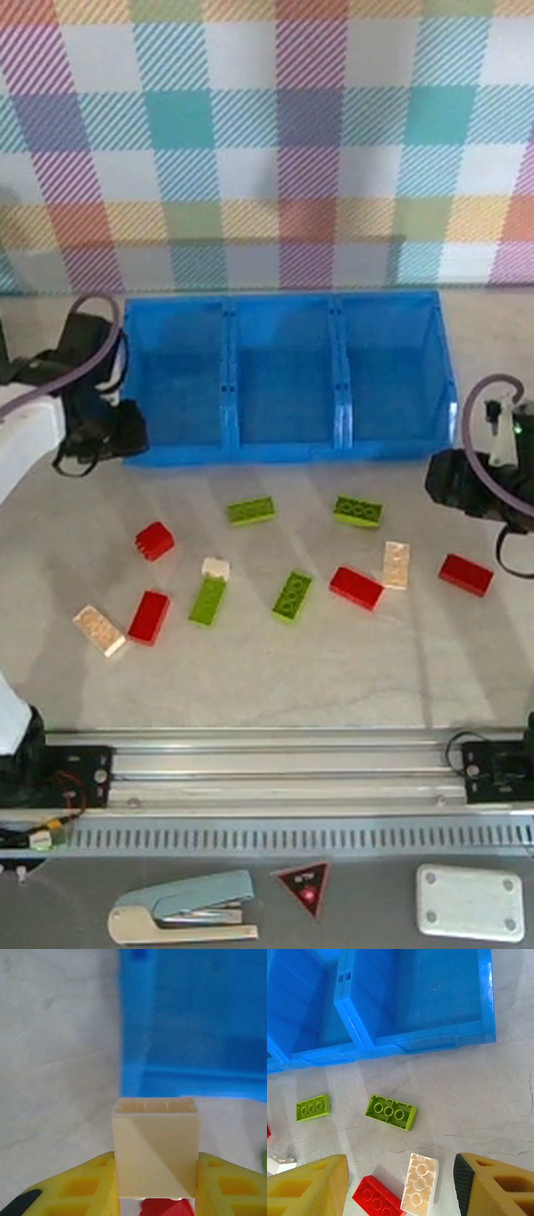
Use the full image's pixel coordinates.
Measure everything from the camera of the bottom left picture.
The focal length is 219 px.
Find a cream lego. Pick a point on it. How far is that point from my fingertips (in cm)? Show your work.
Where the fingertips would meet: pixel (157, 1165), depth ≈ 9.3 cm
Cream lego: pixel (155, 1141), depth ≈ 8.0 cm
Ahead = object depth - fingertip depth = 8.0 - 9.3 = -1.3 cm
Right of the fingertips ≈ -0.1 cm
Down from the fingertips ≈ -1.4 cm
Straight-line distance = √(ahead² + right² + down²) = √((-1.3)² + (-0.1)² + (-1.4)²) = 1.9 cm
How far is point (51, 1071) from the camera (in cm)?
18.4
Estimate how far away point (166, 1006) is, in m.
0.190
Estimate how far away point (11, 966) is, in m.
0.172
